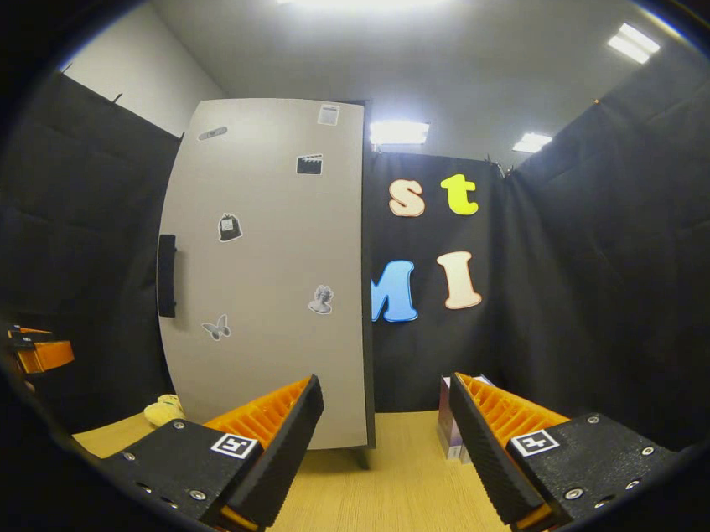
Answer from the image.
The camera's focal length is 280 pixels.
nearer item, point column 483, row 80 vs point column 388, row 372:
Point column 388, row 372.
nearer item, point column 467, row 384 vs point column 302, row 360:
Point column 467, row 384.
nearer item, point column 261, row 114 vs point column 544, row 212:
Point column 261, row 114.
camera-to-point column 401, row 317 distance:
108.9 centimeters.
